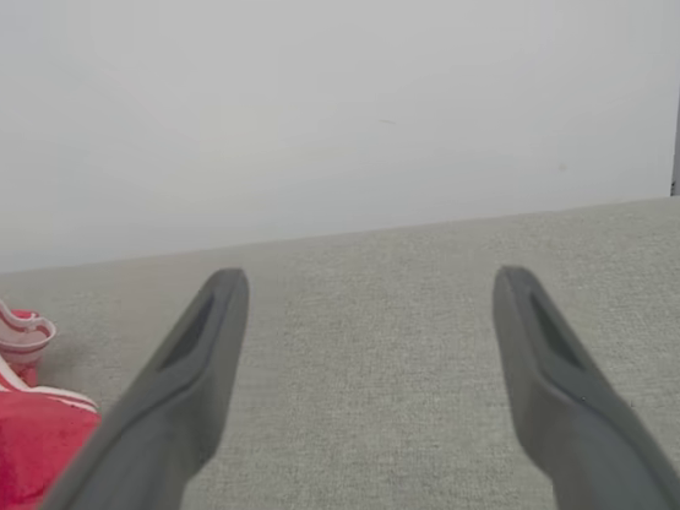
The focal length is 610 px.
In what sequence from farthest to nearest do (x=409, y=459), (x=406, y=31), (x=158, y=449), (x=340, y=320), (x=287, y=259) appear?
(x=406, y=31), (x=287, y=259), (x=340, y=320), (x=409, y=459), (x=158, y=449)

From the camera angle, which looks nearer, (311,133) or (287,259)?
(287,259)

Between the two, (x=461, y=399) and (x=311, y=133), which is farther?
(x=311, y=133)

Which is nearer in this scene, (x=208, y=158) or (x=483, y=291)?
(x=483, y=291)

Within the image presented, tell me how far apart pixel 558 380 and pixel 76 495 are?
0.060m

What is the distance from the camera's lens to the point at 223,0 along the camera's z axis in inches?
19.59

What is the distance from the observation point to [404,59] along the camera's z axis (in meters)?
0.516

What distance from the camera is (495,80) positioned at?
1.708 feet

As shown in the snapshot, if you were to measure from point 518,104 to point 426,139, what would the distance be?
0.088 m

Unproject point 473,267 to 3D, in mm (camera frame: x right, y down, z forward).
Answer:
(80, 7, 365)

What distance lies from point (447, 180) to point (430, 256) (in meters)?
0.209

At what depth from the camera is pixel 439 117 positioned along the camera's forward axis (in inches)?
21.33

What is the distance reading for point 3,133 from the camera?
0.578 meters

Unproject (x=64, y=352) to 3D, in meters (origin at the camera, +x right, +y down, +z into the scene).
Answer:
(-0.162, 0.056, 0.370)

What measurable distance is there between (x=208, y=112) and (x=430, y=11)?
22.0 centimetres

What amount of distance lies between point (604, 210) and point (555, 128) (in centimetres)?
16.9

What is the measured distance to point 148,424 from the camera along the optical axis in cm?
8.4

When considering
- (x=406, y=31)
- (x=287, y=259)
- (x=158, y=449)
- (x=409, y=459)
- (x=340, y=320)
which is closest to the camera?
(x=158, y=449)

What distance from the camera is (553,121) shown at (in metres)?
0.537

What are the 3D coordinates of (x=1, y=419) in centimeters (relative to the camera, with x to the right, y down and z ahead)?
(-12.4, 6.0, 23.4)

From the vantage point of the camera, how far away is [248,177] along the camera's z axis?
586mm

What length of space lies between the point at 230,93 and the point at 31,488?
39.1 centimetres

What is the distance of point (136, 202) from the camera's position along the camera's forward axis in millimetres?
610
